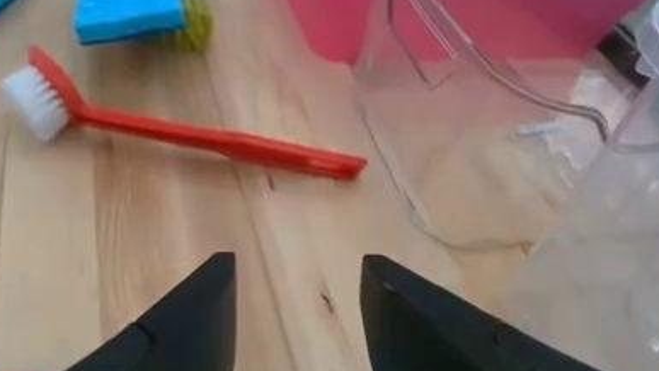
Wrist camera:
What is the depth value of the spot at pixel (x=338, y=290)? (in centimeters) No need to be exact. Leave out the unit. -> 28
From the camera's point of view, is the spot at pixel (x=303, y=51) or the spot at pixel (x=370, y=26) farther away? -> spot at pixel (x=303, y=51)
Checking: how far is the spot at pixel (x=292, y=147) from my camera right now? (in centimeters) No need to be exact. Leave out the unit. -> 31
